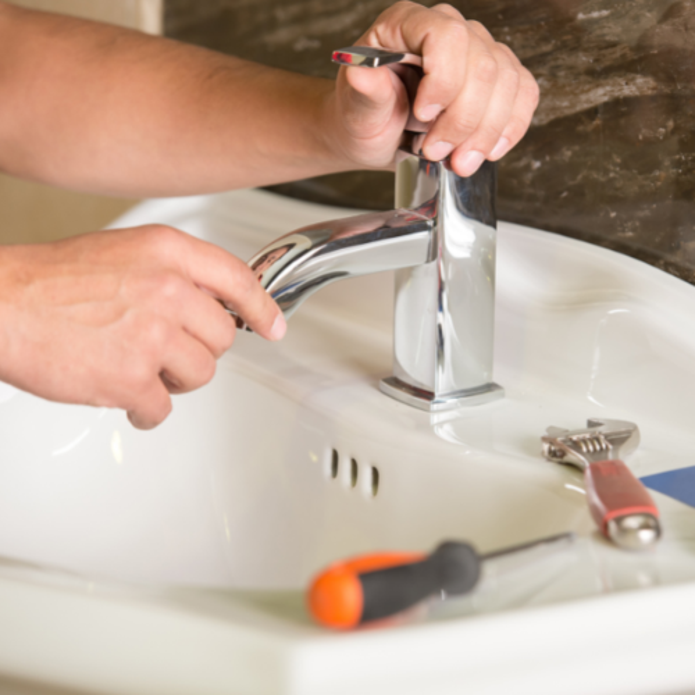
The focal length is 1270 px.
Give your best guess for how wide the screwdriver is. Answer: Around 3.4 cm across.
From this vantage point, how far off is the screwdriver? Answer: Its depth is about 74.5 cm.
